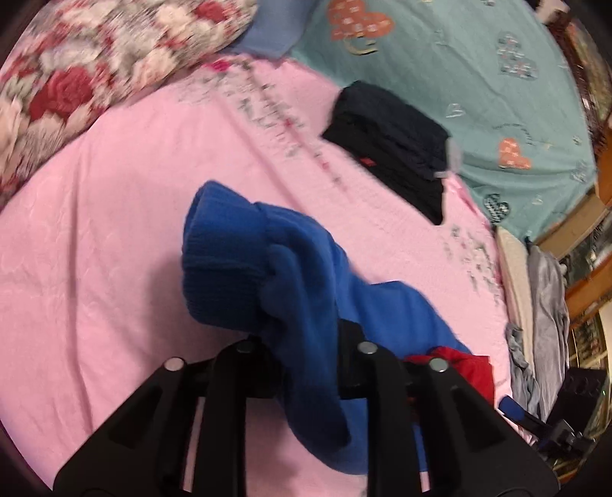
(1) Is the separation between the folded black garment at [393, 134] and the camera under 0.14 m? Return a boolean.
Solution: false
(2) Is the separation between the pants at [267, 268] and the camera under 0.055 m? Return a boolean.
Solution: false
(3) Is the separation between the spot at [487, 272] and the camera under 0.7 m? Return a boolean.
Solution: true
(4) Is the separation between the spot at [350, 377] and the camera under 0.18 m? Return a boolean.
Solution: true
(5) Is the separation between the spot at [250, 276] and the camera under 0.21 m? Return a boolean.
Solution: true
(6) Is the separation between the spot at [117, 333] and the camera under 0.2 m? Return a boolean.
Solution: true
